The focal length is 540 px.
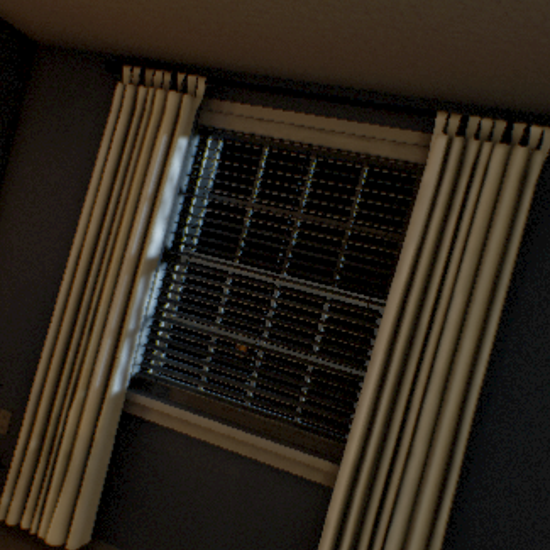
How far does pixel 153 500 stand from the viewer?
2.61 metres

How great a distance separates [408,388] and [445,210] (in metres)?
0.74

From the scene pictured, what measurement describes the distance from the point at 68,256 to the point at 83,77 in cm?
97

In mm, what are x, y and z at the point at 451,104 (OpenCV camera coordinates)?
(765, -730, 2381)

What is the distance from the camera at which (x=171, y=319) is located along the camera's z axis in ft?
8.79

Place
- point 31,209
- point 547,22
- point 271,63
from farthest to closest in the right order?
point 31,209, point 271,63, point 547,22

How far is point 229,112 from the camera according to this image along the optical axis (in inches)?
106

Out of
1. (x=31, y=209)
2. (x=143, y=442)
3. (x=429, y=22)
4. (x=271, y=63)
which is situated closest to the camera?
(x=429, y=22)

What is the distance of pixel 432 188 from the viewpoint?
2181mm

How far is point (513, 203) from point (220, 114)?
142 cm

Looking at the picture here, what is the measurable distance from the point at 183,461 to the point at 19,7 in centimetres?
229

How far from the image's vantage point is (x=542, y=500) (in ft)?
6.91

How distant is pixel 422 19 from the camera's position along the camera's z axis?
1.81 m

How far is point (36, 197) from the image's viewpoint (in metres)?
2.99

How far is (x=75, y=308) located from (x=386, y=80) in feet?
5.79

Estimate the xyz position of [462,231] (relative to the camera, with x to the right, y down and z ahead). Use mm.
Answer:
(742, -166, 2137)

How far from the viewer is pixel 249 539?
2.44 metres

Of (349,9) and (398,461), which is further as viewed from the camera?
(398,461)

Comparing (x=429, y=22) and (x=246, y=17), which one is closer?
(x=429, y=22)

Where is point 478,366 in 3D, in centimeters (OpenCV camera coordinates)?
(79, 36, 206)

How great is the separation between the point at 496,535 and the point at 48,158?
2.85 meters

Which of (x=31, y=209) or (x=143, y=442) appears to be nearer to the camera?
(x=143, y=442)

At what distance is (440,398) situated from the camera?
2.10 metres
